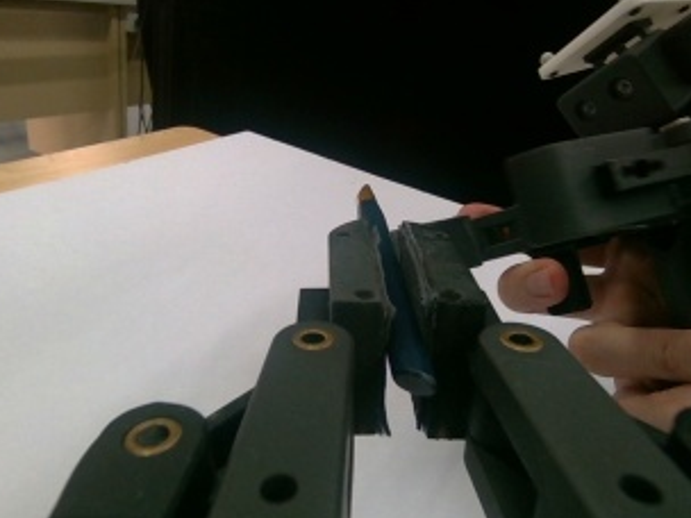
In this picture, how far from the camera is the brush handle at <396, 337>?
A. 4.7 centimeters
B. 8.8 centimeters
B
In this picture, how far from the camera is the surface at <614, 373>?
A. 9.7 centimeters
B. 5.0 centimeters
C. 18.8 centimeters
C
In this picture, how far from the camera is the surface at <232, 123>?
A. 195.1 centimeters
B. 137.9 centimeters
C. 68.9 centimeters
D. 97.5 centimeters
B
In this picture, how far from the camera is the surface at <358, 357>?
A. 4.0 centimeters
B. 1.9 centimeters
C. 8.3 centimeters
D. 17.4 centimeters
C
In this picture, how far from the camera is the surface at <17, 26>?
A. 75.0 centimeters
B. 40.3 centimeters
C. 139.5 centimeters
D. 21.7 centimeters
C
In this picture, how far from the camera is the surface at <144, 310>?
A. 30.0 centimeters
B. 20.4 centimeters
A
